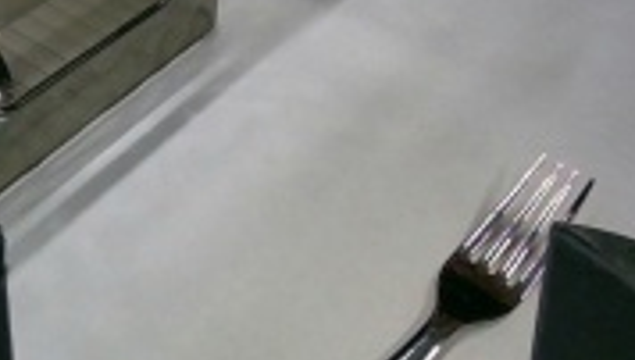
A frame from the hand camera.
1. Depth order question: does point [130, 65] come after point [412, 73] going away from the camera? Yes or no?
No
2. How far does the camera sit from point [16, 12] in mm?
202
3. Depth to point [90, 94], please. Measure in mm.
252
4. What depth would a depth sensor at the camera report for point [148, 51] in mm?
271
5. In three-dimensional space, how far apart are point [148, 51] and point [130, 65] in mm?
9
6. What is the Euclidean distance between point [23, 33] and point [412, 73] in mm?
150
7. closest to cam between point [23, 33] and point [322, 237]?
point [322, 237]
